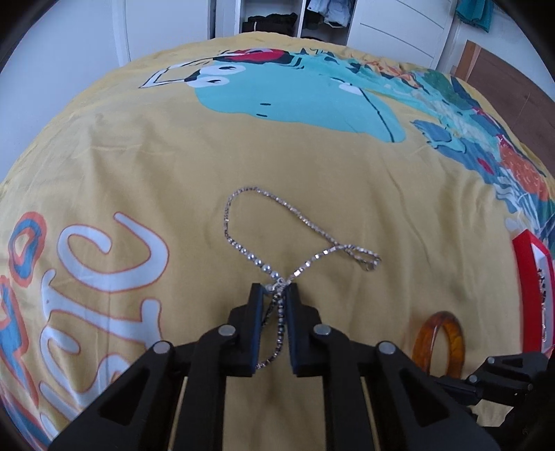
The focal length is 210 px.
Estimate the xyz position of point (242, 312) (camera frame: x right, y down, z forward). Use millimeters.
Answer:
(-15, 37, 95)

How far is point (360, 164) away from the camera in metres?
0.187

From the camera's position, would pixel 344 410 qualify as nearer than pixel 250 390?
Yes

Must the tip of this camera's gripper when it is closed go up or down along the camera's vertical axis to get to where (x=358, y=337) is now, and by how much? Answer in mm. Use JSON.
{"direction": "down", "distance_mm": 29}

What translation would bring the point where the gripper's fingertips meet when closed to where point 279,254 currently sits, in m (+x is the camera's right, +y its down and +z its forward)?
(0.003, -0.022, 0.006)

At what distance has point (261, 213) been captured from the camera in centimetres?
15.0

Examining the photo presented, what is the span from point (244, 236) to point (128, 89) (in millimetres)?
417

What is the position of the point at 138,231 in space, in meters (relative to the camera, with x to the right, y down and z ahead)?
(-0.096, -0.002, 0.129)

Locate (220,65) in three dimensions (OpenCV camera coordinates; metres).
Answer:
(-0.113, -0.351, 0.331)

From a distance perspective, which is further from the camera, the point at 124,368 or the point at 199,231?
the point at 199,231

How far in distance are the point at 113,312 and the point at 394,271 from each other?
0.630 feet

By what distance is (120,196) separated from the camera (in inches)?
5.46

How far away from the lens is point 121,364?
0.272 ft

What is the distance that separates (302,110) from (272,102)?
0.040 meters

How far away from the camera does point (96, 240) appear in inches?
4.61

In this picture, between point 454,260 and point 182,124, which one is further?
point 182,124

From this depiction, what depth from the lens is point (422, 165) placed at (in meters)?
0.209

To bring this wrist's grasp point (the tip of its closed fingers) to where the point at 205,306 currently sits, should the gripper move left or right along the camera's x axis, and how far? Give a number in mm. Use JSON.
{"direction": "left", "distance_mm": 40}

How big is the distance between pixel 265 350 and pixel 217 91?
31.7cm

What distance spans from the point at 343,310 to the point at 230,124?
203 mm

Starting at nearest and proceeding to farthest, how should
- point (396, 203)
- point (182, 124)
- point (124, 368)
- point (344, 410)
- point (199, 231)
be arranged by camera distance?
point (344, 410) < point (124, 368) < point (199, 231) < point (396, 203) < point (182, 124)

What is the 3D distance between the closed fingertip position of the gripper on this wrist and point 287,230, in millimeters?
41

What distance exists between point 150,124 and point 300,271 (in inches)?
9.14

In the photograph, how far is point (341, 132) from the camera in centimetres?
21.5

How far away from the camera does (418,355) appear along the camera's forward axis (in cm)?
9.5

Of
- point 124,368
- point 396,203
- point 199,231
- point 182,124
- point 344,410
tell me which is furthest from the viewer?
point 182,124

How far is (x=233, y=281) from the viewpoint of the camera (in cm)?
12.5
